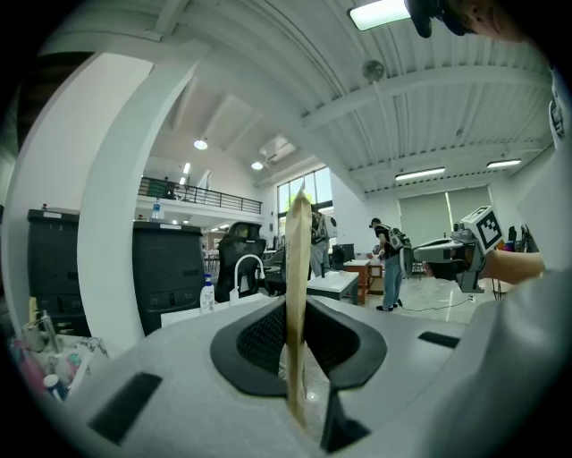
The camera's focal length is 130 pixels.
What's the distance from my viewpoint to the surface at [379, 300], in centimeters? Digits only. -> 229.4
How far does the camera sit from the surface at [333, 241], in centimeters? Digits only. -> 498.1
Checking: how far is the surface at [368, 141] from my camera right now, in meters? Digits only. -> 1.938
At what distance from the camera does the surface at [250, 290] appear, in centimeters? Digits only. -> 129.2
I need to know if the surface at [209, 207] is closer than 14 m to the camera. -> yes
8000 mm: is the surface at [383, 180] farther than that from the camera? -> no
